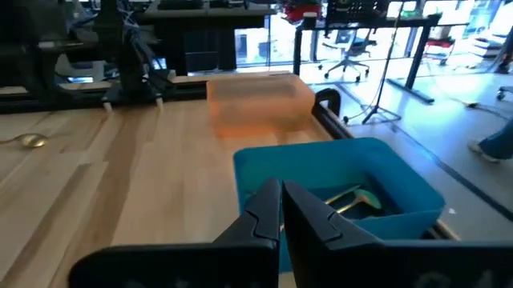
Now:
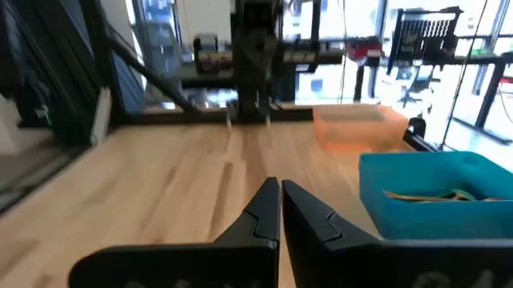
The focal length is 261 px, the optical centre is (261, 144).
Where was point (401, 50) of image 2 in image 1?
[336, 11]
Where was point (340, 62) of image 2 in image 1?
[263, 23]
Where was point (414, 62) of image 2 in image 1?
[350, 24]
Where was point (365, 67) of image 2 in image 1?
[305, 29]
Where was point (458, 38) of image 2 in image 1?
[389, 1]
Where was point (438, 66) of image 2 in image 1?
[373, 29]
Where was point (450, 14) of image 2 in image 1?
out of view
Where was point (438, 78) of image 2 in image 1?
[373, 40]
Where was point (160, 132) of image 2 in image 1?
[4, 124]
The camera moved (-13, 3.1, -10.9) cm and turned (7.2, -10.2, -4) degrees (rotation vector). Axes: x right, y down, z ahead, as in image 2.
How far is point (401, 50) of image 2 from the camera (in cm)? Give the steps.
In image 1: (336, 11)
Lens distortion: small
Without the rotation = (336, 11) rotated by (-7.2, 10.2, 4) degrees = (392, 49)
Parallax in x = 392 - 401 = -9 px, too small to triangulate
Estimated depth ≈ 207.5 cm
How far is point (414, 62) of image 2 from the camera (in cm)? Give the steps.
In image 1: (350, 24)
Lens distortion: small
Without the rotation = (350, 24) rotated by (-7.2, 10.2, 4) degrees = (407, 62)
Parallax in x = 407 - 414 = -7 px, too small to triangulate
Estimated depth ≈ 211.1 cm
